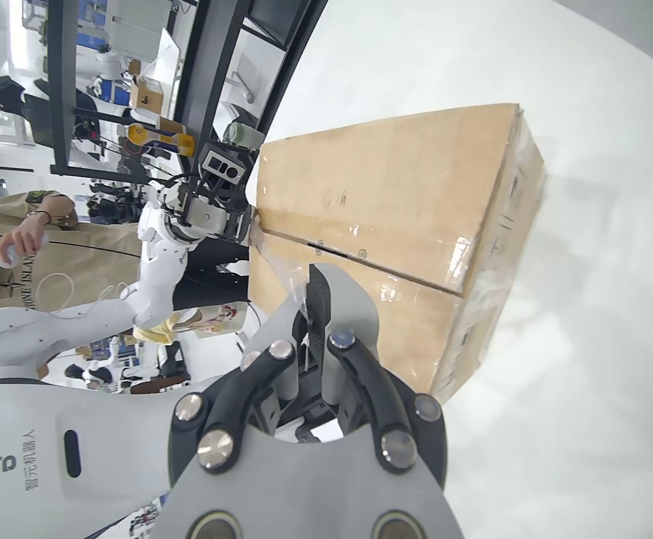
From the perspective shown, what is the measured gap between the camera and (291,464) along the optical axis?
0.176ft

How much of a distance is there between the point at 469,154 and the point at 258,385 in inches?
6.98

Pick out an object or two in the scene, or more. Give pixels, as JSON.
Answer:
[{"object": "tape", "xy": [284, 265]}]

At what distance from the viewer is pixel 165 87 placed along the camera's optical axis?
1527 millimetres

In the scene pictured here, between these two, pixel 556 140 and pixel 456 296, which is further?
pixel 556 140

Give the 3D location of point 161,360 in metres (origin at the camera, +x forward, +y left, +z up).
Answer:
(2.802, 1.867, -1.114)

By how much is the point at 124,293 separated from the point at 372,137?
659 mm

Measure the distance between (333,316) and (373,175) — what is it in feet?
0.53

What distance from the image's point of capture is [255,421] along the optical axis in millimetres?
68

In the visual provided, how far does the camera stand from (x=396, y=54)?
349 millimetres

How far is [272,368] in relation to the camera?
7.5cm

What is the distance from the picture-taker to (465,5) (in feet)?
0.94

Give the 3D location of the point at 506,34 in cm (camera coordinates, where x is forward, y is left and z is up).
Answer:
(26.0, -21.8, 27.3)

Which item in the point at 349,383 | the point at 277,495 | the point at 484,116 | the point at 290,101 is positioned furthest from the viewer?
the point at 290,101

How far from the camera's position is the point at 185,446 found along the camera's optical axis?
60 mm

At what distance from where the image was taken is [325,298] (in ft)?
0.32

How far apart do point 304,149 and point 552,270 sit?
0.30 metres
